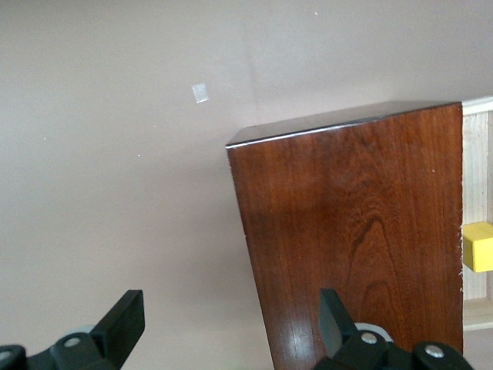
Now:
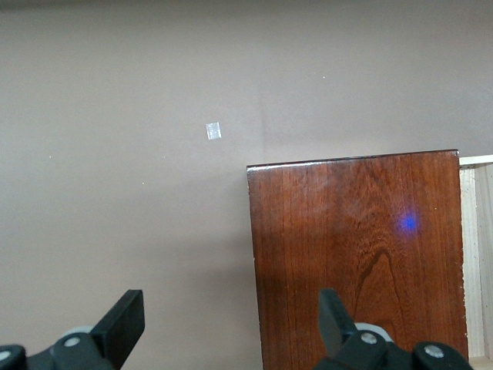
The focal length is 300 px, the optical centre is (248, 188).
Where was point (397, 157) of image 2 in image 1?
[390, 119]
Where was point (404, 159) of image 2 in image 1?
[398, 120]
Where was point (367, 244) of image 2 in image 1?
[358, 213]
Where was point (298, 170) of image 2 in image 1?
[280, 144]
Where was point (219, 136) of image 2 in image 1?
[207, 98]
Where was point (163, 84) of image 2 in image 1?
[139, 46]
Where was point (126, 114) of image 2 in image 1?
[108, 85]
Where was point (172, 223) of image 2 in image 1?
[174, 191]
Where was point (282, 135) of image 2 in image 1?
[274, 88]
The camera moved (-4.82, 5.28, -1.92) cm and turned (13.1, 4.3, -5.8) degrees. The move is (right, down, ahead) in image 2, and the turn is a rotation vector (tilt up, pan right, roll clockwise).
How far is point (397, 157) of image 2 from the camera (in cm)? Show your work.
In image 1: (390, 119)
Lens distortion: small
Without the rotation = (390, 119) rotated by (-13.1, -4.3, 5.8) degrees = (363, 202)
Shift in y = 202 − 157 = 45 px
Pixels from centre = 202 − 188 = 14 px
Depth = (focal length × move down − pixels from centre × move ahead) / shift = (300 × 5.28 − 14 × (-1.92)) / 45 = (1584 − (-26.88)) / 45 = 1610.88 / 45 = 35.8 cm
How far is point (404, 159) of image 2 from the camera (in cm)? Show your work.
In image 1: (398, 120)
Lens distortion: small
Without the rotation = (398, 120) rotated by (-13.1, -4.3, 5.8) degrees = (371, 204)
Shift in y = 204 − 159 = 45 px
Pixels from centre = 204 − 188 = 16 px
Depth = (focal length × move down − pixels from centre × move ahead) / shift = (300 × 5.28 − 16 × (-1.92)) / 45 = (1584 − (-30.72)) / 45 = 1614.72 / 45 = 35.9 cm
